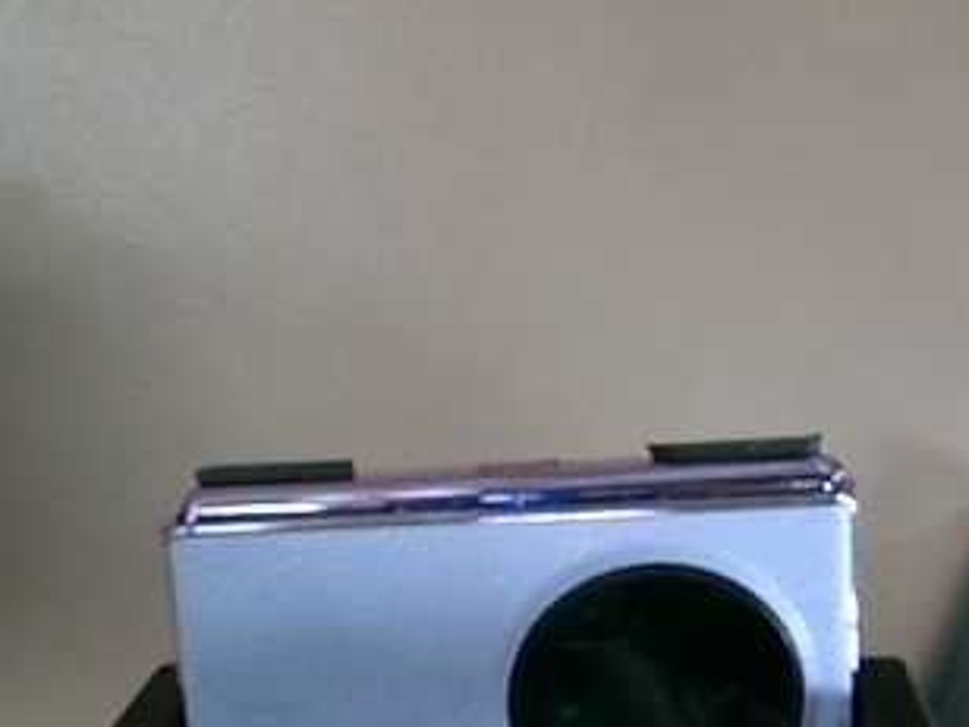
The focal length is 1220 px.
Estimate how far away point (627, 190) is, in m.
0.339
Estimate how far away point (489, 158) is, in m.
0.305
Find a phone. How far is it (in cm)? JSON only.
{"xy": [523, 712], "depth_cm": 13.4}
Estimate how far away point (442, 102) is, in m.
0.294
